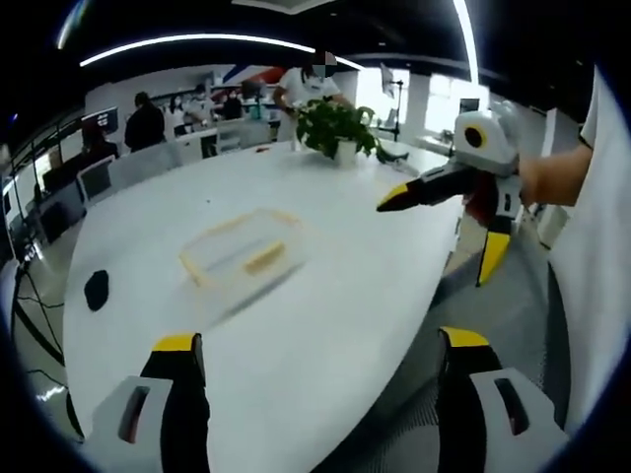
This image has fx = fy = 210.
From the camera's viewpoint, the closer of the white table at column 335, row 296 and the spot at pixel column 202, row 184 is the white table at column 335, row 296.
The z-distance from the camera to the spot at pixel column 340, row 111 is 75.6 cm.
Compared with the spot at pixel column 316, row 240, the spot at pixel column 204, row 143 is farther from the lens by 190.7 cm.
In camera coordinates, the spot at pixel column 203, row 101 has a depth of 319.1 cm.
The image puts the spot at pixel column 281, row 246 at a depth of 27.9 cm.
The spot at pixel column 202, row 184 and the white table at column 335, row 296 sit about 62.8 cm from each other.
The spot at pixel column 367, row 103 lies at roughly 465.9 cm from the camera.
